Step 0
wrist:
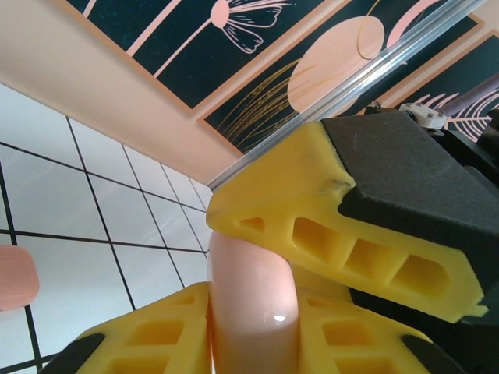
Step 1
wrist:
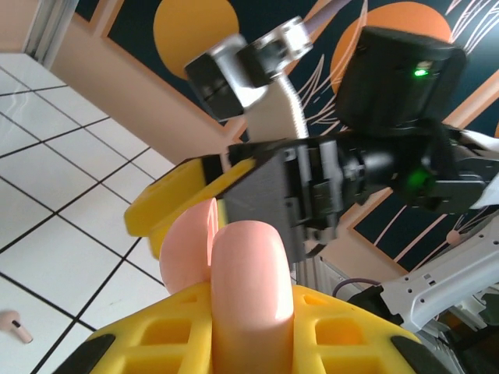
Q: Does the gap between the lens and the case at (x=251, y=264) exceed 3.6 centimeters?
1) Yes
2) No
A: 1)
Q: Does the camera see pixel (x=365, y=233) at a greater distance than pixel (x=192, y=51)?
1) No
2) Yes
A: 2)
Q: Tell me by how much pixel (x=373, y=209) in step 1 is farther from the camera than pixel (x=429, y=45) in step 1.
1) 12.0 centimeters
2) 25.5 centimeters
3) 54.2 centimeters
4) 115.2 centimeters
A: 3)
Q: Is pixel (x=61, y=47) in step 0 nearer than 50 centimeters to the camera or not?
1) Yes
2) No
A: 1)
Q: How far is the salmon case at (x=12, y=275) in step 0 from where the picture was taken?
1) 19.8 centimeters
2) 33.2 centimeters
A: 1)
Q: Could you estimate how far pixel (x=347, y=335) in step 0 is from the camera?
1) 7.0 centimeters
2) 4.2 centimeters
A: 1)
